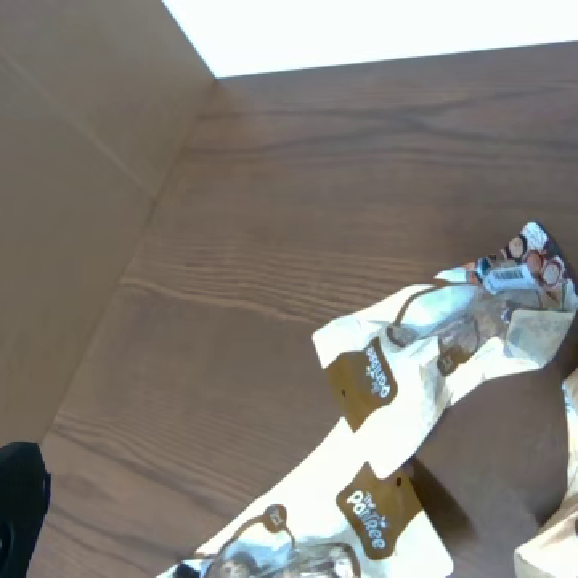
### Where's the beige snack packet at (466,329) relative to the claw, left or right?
right

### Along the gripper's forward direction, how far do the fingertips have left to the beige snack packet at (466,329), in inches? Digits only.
11.4

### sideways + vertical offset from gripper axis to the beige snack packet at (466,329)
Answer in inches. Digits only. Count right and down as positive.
(5.4, 5.5)

